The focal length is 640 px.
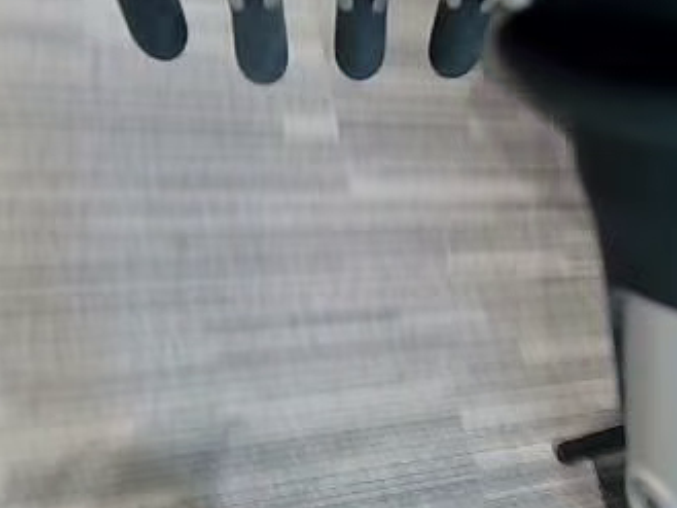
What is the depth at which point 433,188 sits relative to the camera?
0.843 metres

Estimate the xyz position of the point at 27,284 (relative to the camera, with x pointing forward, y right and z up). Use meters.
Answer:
(0.642, -0.311, -0.032)

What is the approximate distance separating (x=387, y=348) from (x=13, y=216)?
420 millimetres

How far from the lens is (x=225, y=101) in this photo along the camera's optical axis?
2.676ft

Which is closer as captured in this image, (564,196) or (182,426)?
(182,426)

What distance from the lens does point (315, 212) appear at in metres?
0.775

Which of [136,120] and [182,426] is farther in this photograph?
[136,120]

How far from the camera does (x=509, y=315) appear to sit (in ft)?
2.550

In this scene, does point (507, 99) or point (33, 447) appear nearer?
point (33, 447)

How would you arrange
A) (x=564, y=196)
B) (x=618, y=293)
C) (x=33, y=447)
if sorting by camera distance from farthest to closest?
(x=564, y=196) > (x=33, y=447) > (x=618, y=293)

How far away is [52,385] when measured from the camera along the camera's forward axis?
0.601 metres

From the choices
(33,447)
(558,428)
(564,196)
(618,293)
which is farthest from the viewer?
(564,196)

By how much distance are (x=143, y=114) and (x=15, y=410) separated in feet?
1.213

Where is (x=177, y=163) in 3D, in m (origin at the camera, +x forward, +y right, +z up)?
(0.755, -0.187, 0.104)

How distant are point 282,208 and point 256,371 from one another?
204 millimetres

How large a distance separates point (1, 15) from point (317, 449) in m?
0.636

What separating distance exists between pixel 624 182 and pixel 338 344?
0.635m

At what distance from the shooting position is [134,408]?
0.611 m

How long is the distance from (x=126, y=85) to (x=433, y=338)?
47.4 centimetres

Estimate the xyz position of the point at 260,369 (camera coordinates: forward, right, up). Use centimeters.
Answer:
(66.2, -8.2, -12.1)

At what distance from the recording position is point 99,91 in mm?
778

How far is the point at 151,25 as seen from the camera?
158 millimetres

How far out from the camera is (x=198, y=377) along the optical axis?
640mm
